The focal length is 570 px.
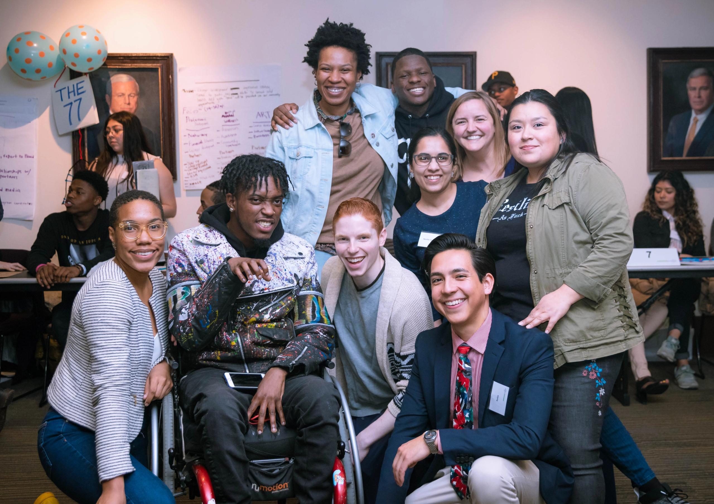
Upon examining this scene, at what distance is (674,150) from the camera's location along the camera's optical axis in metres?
5.18

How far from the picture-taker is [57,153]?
4.99m

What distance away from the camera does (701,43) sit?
5188 millimetres

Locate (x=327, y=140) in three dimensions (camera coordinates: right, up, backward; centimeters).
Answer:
(-14, 54, -280)

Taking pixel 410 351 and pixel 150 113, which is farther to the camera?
pixel 150 113

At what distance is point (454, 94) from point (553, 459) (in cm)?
219

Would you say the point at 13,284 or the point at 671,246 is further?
the point at 671,246

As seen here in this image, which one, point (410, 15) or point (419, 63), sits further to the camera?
point (410, 15)

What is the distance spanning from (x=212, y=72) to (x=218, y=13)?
0.51 metres

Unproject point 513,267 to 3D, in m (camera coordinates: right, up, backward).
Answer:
(0.55, -0.05, -2.00)

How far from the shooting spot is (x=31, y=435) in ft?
11.3

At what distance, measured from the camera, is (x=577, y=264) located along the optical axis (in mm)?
1867

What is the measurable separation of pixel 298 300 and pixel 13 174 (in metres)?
4.10

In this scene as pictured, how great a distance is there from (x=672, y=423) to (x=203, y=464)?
298 centimetres

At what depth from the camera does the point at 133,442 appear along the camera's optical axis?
71.1 inches

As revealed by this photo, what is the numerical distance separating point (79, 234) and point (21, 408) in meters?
1.25

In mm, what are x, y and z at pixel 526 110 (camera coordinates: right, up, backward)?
(589, 489, -1983)

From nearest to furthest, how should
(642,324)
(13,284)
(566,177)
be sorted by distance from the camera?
1. (566,177)
2. (13,284)
3. (642,324)

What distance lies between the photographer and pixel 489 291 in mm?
1893

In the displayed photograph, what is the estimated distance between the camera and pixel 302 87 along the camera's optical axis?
5047mm

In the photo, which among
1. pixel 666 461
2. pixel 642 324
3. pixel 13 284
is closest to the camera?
pixel 666 461

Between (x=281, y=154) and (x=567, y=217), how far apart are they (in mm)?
1481

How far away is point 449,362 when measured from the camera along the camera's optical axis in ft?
5.98
